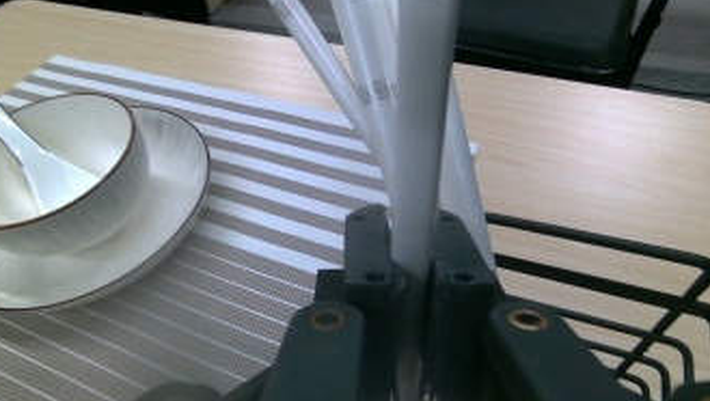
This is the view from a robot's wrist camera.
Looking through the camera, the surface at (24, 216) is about 0.313 m away.
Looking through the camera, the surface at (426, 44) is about 0.067 m away.
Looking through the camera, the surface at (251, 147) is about 0.383 m away.
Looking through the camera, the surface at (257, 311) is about 0.286 m away.
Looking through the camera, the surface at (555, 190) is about 0.329 m away.
